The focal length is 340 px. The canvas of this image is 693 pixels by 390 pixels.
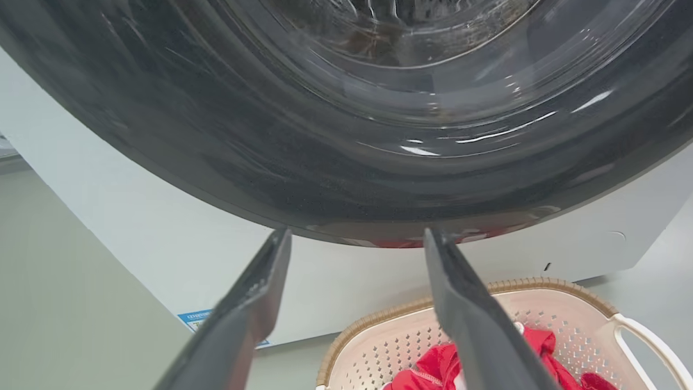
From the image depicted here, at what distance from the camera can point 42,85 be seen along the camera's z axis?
0.168 meters

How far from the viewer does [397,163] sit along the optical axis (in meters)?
0.236

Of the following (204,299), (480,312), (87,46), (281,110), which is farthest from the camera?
(204,299)

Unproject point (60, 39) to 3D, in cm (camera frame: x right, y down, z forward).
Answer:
(-12.6, -6.9, 15.4)

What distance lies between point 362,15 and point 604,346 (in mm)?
367

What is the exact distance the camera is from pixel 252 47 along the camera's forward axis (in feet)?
0.637

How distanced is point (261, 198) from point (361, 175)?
6.8 cm

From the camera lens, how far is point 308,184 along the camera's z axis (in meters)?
0.228

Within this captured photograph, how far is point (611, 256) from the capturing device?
1.434 feet

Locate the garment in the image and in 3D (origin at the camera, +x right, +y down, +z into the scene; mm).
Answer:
(577, 387), at (239, 198, 320)

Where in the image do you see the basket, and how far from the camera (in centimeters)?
(397,351), 36.3 centimeters

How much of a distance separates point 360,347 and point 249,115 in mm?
251

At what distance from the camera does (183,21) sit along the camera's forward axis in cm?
17.1

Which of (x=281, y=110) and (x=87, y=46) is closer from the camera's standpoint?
(x=87, y=46)

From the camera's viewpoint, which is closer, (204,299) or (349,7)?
(349,7)

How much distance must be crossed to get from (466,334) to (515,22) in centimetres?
24.4

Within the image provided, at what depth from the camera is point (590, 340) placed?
0.320 metres

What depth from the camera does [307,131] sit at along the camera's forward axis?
0.711 ft

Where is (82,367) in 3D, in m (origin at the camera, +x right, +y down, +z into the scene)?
(-0.377, 0.245, 0.457)
